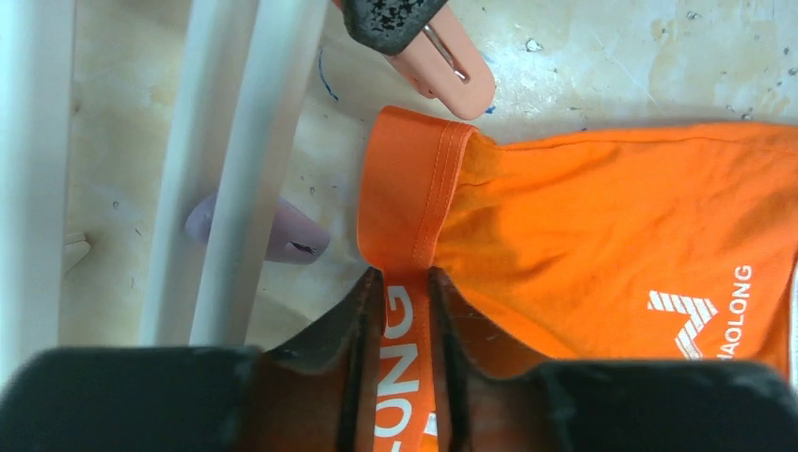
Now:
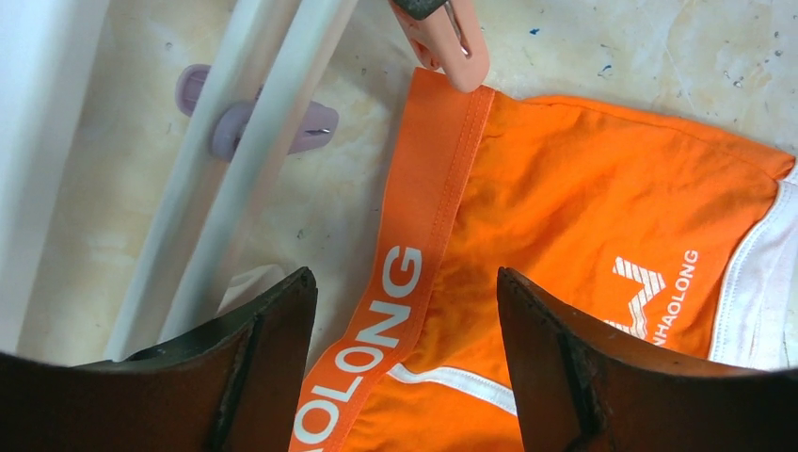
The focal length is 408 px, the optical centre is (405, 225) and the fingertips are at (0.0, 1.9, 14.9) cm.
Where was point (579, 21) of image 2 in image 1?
[539, 88]
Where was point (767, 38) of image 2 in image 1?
[775, 57]
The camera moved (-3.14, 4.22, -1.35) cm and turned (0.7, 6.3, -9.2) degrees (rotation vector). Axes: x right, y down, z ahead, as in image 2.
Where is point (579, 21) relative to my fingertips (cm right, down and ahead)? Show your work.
In image 1: (539, 88)
Lens distortion: small
Without the rotation = (539, 88) rotated by (-0.7, -6.3, 9.2) degrees = (509, 117)
Disparity in y = 117 - 21 = 96 px
Pixels from centre = 117 - 225 = -108 px
Depth = (focal length · move down - pixels from centre · move ahead) / disparity = (408 · 4.22 - (-108) · (-1.35)) / 96 = (1721.76 - 145.8) / 96 = 1575.96 / 96 = 16.4 cm
Right of the camera = (x - centre x) · depth / focal length = (579 - 405) · 16.4 / 408 = 7.0 cm
Down from the camera = (y - centre y) · depth / focal length = (21 - 225) · 16.4 / 408 = -8.2 cm
Offset = (right, down, depth) - fingertips = (7.0, -8.2, 16.4) - (0.0, 1.9, 14.9) = (7.0, -10.1, 1.5) cm
If I closed now, would that point be between the fingertips? no
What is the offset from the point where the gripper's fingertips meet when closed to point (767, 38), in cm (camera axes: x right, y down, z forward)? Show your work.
In image 1: (775, 57)
Lens distortion: small
Without the rotation = (775, 57) rotated by (-0.7, -6.3, 9.2) degrees = (718, 129)
Disparity in y = 129 - 38 = 91 px
Pixels from centre = 129 - 225 = -96 px
Depth = (focal length · move down - pixels from centre · move ahead) / disparity = (408 · 4.22 - (-96) · (-1.35)) / 91 = (1721.76 - 129.6) / 91 = 1592.16 / 91 = 17.5 cm
Right of the camera ≈ 15.7 cm
Down from the camera ≈ -8.1 cm
Offset = (right, down, depth) - fingertips = (15.7, -8.1, 17.5) - (0.0, 1.9, 14.9) = (15.7, -10.0, 2.6) cm
If I closed now, would that point be between the fingertips? no
